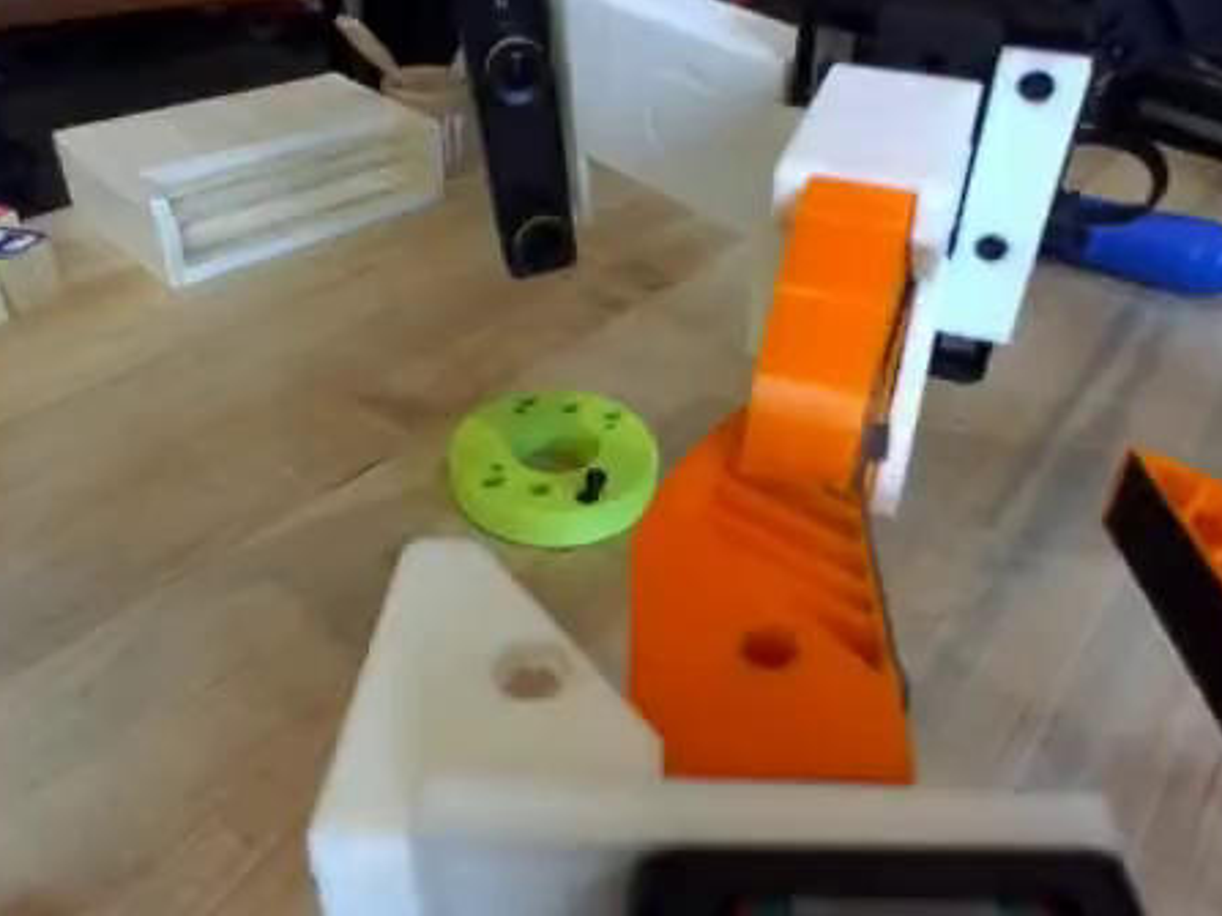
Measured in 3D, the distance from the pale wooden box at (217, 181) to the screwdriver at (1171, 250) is 56.8 centimeters.
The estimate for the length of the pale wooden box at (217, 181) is 20.7 centimeters.
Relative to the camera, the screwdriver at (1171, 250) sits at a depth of 61.6 centimeters.
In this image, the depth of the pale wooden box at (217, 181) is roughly 55.6 centimeters.
